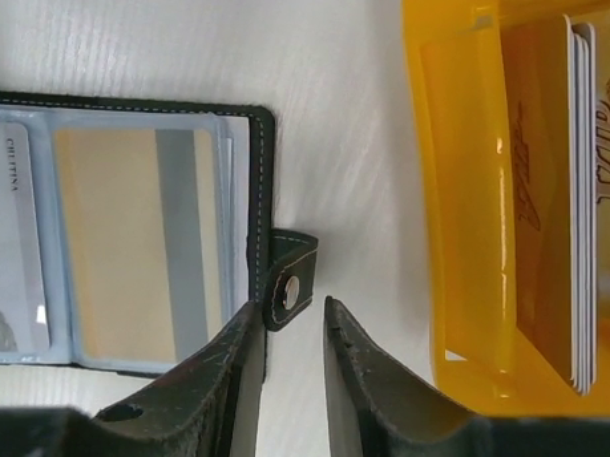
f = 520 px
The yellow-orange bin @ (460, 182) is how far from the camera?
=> 5.4 inches
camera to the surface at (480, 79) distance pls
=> 4.9 inches
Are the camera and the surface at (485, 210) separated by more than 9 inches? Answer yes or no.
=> no
